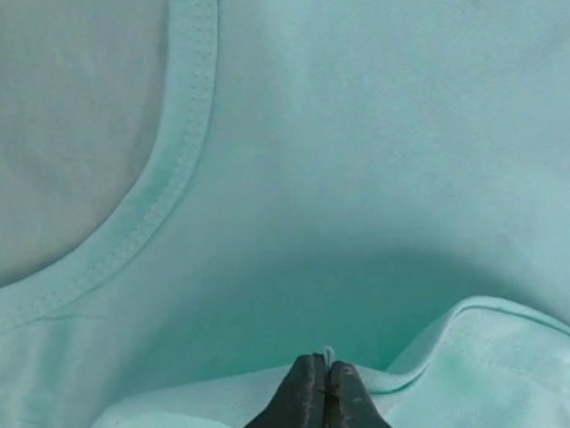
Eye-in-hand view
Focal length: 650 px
[INFO] pinched cloth pixel: (487,371)
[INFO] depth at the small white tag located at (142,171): Not in view
[INFO] estimated depth of the surface at (442,19): 0.201 m
